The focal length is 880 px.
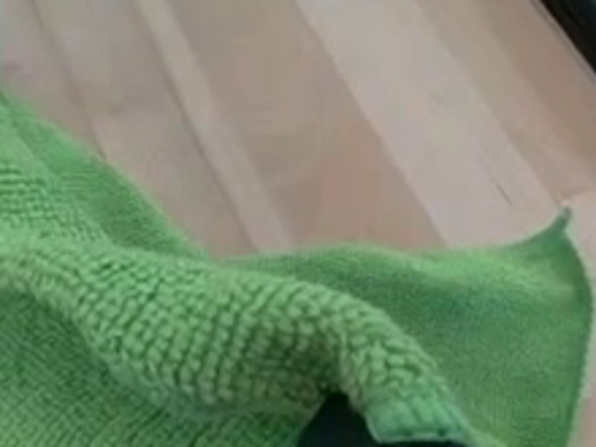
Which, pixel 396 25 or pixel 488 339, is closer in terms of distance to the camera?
pixel 488 339

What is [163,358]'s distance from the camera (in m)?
0.121

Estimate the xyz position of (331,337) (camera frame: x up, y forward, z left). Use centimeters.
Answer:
(-1.4, 10.9, -0.4)

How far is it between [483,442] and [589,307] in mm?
58

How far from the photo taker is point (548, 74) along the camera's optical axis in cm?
34.3

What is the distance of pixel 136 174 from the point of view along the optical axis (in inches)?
11.47

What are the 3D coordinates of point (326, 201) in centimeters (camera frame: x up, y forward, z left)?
(0.7, 29.7, -0.9)

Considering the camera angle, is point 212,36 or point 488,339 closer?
point 488,339

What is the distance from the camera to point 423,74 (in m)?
0.334

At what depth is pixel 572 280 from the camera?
0.279 meters

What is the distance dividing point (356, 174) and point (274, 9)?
79mm

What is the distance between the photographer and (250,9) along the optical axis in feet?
1.115

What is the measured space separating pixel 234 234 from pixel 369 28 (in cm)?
10.8

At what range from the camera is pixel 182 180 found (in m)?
0.293

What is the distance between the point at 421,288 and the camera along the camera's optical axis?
26.2 cm

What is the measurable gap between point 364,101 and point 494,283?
90 mm

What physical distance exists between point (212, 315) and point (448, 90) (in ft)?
0.761

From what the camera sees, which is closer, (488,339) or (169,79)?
(488,339)

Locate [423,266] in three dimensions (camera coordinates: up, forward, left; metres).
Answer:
(-0.013, 0.267, -0.038)

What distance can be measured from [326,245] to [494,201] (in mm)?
63

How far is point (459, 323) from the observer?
0.262 metres
